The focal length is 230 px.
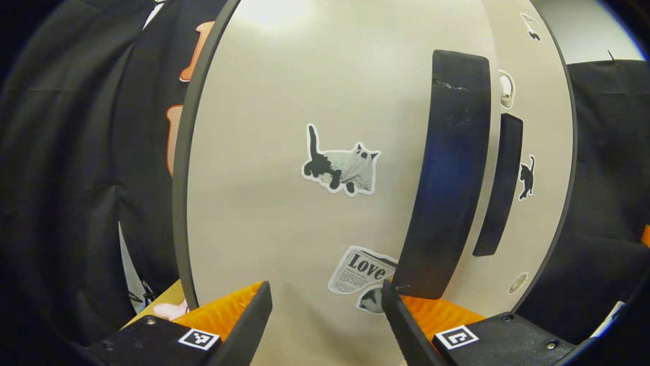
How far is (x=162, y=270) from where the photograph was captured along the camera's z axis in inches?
29.07

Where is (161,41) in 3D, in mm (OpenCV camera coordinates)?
(-680, -649, 583)

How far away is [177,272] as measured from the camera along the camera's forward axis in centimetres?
76.5

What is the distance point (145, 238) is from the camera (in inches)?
27.49

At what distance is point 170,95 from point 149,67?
8.45 inches

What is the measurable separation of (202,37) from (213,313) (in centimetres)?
95.1

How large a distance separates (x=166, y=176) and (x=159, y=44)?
2.071 ft

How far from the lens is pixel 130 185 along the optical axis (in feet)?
2.118

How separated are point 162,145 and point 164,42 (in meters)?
0.505

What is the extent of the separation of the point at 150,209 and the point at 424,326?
0.950m

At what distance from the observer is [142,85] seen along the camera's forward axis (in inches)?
23.41

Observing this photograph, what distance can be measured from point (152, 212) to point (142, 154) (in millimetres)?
256

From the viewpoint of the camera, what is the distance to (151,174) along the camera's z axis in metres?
0.682

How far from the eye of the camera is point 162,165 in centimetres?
68.1

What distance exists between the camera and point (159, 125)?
25.66 inches

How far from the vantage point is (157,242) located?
28.48 inches

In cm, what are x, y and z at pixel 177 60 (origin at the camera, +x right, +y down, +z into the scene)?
(-55.8, -51.0, 61.1)

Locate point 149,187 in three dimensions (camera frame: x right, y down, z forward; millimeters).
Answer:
(-664, 27, 685)
